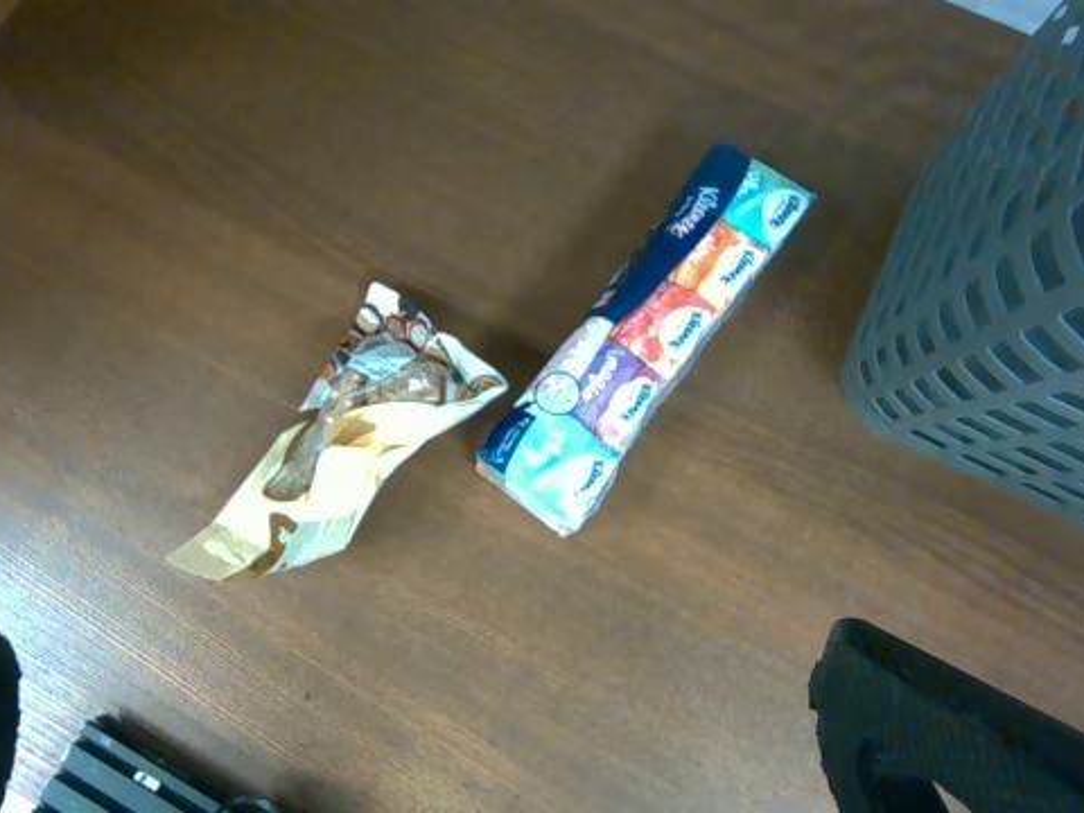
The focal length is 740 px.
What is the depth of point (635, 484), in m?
0.476
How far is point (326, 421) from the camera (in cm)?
44.2
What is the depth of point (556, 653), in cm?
45.1
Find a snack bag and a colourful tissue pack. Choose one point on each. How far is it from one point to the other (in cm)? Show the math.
Snack bag: pixel (405, 385), depth ~ 43.6 cm
Colourful tissue pack: pixel (554, 448), depth ~ 41.9 cm
Gap in the image plane ~ 9.3 cm
Depth gap = 43.6 - 41.9 = 1.7 cm
Distance = sqrt(gap in the image plane**2 + depth gap**2) = sqrt(9.3**2 + 1.7**2) = 9.5 cm
